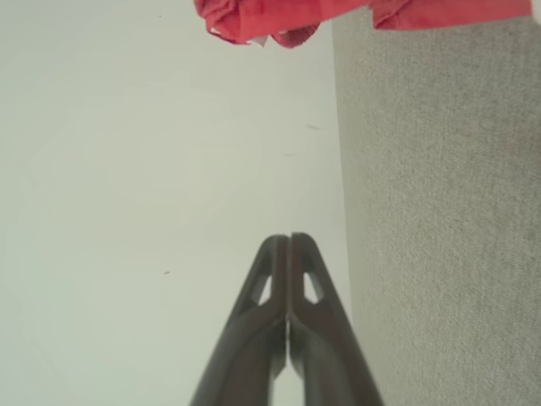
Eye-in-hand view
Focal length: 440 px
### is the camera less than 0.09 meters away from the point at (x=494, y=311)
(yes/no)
No

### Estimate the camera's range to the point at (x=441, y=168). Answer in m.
0.208 meters

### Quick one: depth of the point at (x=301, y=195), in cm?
57.0 centimeters

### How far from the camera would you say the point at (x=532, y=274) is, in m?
0.151 meters

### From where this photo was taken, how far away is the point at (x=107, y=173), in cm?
54.1 centimeters

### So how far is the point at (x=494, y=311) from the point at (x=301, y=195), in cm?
39.7 centimeters

